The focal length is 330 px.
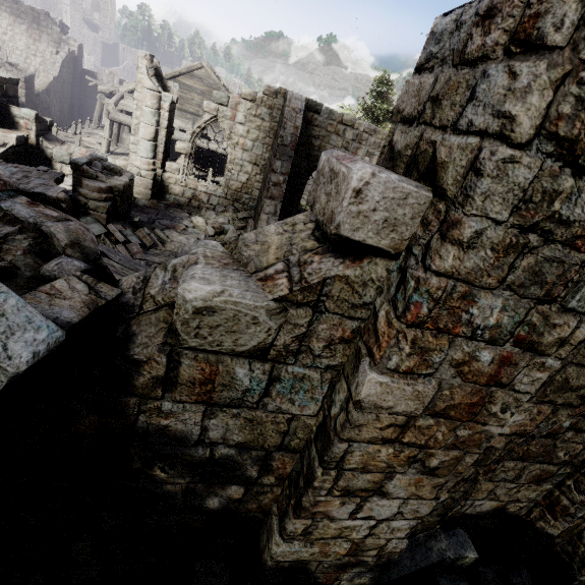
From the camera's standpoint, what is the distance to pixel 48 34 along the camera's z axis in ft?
95.9

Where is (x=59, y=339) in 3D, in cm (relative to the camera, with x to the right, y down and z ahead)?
(-112, 22, 161)

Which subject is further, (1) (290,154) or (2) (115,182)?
(1) (290,154)

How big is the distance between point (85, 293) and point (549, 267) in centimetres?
269

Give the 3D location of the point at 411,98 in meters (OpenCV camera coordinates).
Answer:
(0.82, -1.33, 2.18)

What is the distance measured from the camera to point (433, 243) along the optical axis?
1.65 metres

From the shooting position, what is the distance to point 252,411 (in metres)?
2.49

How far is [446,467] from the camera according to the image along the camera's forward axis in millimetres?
2610

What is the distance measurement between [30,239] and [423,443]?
3.06 m

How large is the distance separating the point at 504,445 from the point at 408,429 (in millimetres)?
1677

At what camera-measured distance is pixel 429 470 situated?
260cm

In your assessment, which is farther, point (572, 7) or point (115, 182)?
point (115, 182)

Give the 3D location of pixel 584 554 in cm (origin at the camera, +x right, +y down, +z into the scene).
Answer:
(406, 364, 446)

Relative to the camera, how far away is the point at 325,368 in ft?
7.75

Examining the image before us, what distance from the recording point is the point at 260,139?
14.4m

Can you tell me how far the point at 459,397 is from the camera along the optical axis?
2178 mm

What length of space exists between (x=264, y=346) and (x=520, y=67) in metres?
1.93

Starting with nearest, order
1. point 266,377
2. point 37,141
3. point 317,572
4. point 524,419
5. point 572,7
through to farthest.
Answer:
point 572,7 < point 266,377 < point 524,419 < point 317,572 < point 37,141

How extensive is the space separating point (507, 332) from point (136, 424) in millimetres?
2549

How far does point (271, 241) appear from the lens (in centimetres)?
239

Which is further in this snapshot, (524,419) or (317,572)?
(317,572)

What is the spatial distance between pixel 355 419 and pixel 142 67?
15245mm

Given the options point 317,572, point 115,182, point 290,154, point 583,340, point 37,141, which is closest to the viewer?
point 583,340
